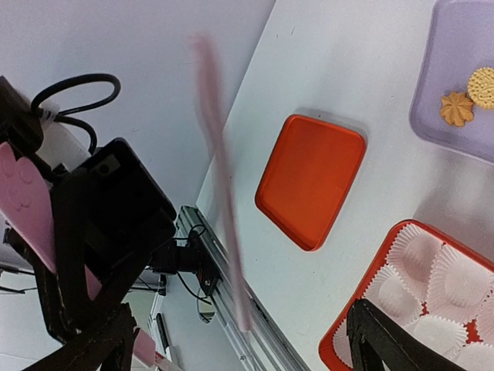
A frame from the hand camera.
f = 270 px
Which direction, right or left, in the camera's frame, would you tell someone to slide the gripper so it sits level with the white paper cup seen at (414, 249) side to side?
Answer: Right.
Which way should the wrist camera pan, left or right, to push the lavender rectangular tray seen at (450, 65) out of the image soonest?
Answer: Left.
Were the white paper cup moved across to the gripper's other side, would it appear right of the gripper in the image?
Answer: No.
